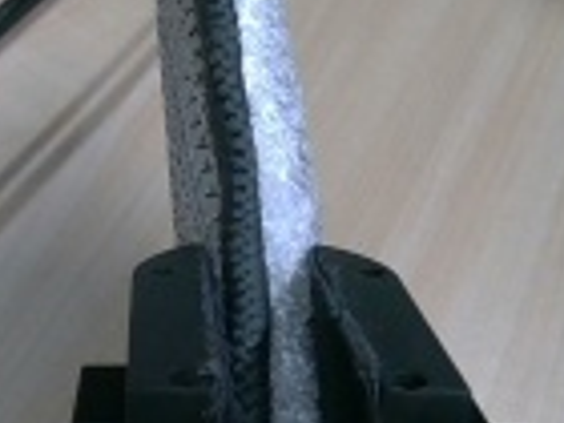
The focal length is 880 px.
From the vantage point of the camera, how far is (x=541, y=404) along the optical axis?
0.759ft

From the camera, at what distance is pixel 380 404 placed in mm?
78

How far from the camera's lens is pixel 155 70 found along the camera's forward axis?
0.25m

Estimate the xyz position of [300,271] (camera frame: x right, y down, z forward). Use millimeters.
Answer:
(2, 7, 102)

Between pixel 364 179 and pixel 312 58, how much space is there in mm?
47

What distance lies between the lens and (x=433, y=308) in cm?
23.7

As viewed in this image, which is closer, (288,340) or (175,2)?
(288,340)

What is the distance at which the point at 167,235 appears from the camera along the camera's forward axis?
0.724ft

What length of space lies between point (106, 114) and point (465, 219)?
107mm

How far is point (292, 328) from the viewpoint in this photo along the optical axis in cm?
9.6

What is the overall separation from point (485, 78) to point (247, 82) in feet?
0.66

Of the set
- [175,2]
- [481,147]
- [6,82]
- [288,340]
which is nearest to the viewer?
[288,340]

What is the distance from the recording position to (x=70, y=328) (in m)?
0.20

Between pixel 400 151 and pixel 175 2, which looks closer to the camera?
pixel 175 2

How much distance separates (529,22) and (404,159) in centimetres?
10.0

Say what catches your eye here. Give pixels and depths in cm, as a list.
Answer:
- slipper (243,167): 10.9 cm

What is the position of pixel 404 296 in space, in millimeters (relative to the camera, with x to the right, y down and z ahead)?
(13, 9, 96)

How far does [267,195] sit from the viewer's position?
0.353 feet
